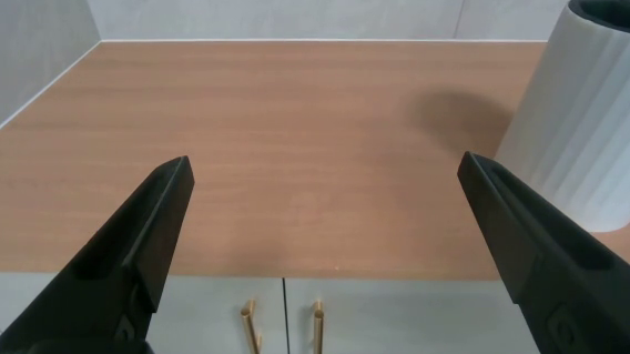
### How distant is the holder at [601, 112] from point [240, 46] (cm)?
About 60.8 centimeters

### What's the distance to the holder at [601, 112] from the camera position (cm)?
About 29.3 centimeters

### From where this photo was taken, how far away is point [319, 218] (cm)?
About 35.8 centimeters

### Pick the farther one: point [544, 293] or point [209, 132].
Point [209, 132]

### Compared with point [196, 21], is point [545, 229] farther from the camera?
No

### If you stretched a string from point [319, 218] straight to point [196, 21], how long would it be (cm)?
About 54.8 centimeters

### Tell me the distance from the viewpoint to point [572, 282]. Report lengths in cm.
About 8.0 centimeters

